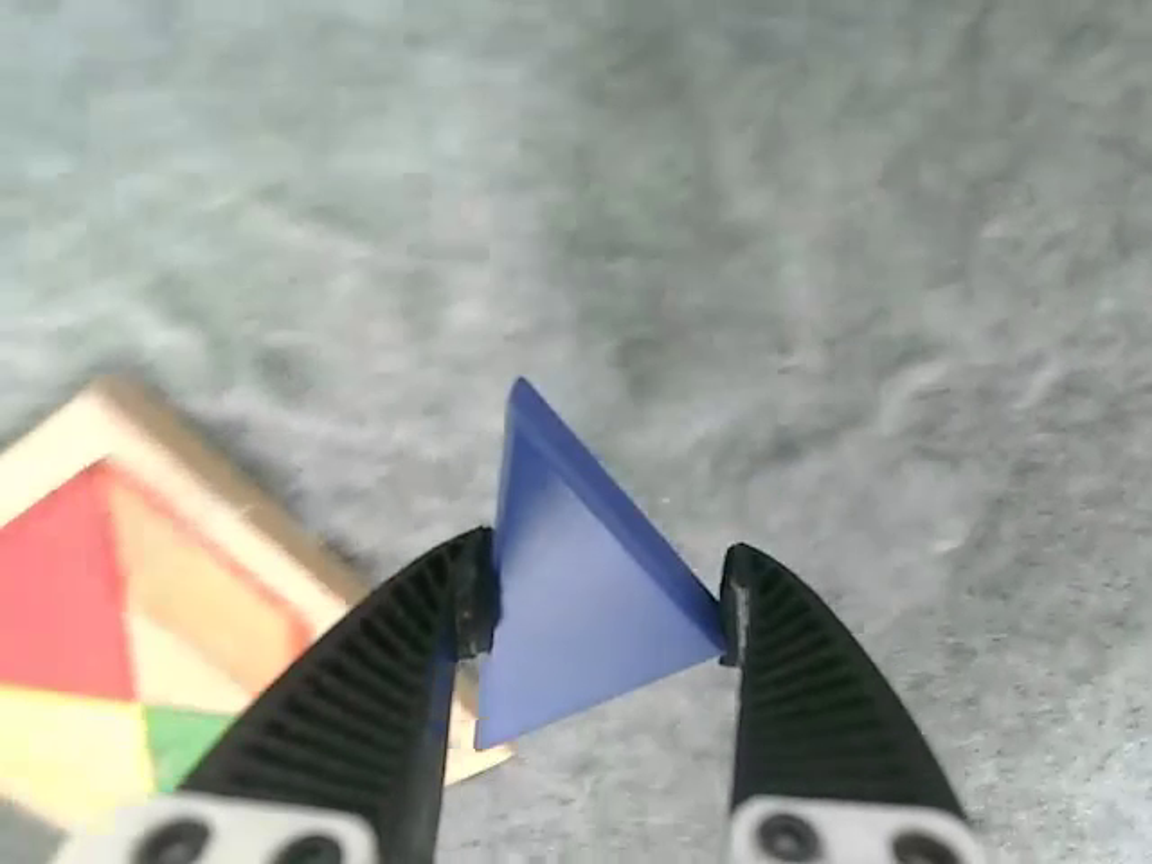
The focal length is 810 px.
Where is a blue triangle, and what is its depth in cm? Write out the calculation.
Location: (605, 612)
Edges: (493, 563), (701, 584)
Span in the image = √((701 − 493)² + (584 − 563)²) = 209 px
Physical span ≈ 3.0 cm
Depth = focal length × physical span / span in the image = 810 × 3.0 / 209 = 11.6 cm
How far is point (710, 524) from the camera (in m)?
0.166
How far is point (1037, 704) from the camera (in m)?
0.196
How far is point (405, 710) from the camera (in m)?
0.091
